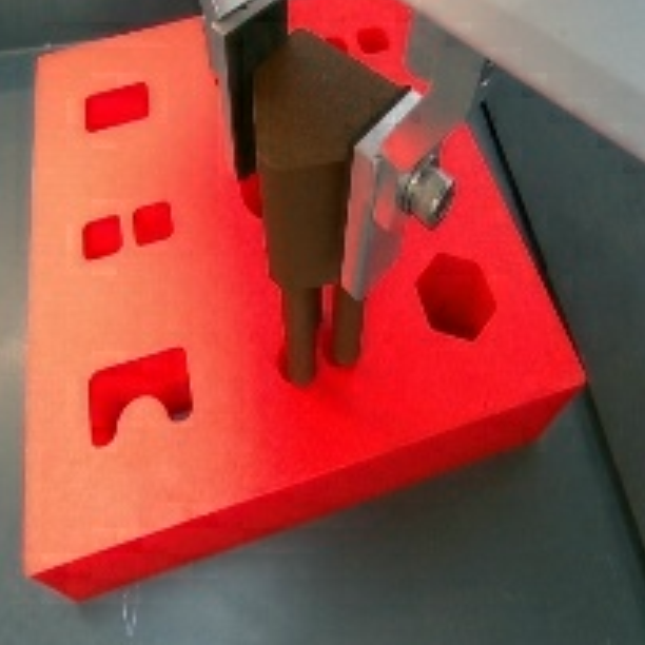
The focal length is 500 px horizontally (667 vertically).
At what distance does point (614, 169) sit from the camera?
272 millimetres

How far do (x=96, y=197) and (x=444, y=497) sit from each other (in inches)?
8.08

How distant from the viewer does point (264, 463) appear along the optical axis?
0.637 ft

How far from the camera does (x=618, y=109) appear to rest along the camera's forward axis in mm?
65

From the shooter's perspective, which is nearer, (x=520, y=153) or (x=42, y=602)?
(x=42, y=602)

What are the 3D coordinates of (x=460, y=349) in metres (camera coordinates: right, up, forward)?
(0.059, -0.009, 0.218)

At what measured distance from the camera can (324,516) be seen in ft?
0.777

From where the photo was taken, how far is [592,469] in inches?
9.94

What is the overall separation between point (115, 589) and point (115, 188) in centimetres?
14.5

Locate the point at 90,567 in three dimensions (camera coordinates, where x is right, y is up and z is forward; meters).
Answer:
(-0.091, -0.072, 0.188)

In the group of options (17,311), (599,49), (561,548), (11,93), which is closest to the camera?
(599,49)

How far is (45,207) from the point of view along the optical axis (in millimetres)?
237

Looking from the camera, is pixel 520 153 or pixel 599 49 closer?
pixel 599 49

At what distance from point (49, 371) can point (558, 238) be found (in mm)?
271

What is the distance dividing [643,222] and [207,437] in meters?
0.228

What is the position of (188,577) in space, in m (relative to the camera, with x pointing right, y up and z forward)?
(-0.061, -0.087, 0.223)

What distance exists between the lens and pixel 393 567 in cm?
23.0

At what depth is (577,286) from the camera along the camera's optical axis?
277 mm

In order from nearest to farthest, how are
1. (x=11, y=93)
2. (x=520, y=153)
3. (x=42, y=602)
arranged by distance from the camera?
(x=42, y=602)
(x=520, y=153)
(x=11, y=93)

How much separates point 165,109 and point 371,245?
0.610ft

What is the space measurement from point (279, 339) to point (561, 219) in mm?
179

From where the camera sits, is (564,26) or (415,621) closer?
(564,26)

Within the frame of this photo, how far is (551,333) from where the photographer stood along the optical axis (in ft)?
0.733
